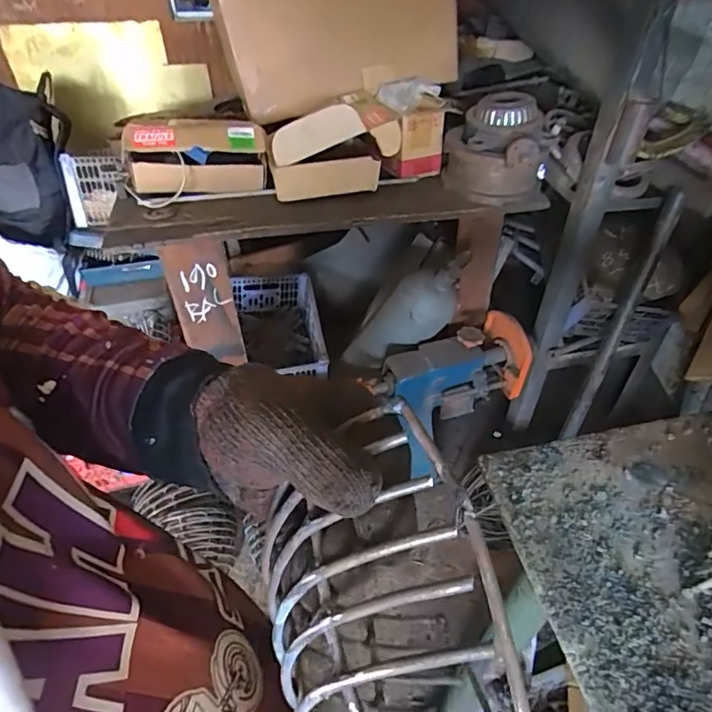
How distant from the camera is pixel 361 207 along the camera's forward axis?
3.510 feet

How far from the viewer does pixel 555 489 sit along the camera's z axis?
45.8 centimetres

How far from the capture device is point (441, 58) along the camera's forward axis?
3.868ft

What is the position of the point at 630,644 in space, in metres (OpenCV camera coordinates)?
(0.198, 0.208, 0.369)

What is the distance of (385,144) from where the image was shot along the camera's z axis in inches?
41.50

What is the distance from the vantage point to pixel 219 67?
1.756 meters

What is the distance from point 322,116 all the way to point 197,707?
1001 millimetres

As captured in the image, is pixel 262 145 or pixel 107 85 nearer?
pixel 262 145

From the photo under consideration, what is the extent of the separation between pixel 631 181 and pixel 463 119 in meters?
0.388

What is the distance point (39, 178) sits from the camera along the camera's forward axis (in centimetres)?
142.0

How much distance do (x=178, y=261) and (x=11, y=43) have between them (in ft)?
3.700

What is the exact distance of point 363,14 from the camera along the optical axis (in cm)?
114.7

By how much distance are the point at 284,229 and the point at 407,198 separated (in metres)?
0.294

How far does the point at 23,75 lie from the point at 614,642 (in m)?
2.045

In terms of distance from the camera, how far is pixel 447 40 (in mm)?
1137

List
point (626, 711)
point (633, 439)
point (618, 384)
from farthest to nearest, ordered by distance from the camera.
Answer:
point (618, 384)
point (633, 439)
point (626, 711)

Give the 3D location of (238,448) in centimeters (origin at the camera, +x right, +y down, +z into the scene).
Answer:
(-5.4, 4.3, 24.5)

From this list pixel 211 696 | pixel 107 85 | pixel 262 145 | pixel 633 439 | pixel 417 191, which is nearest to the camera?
pixel 211 696

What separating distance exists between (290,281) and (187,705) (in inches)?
60.45

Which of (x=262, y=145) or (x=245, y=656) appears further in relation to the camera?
(x=262, y=145)

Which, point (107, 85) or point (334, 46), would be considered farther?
point (107, 85)

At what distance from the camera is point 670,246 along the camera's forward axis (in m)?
1.244

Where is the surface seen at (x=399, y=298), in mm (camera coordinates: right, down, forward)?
(110, -141, 1286)
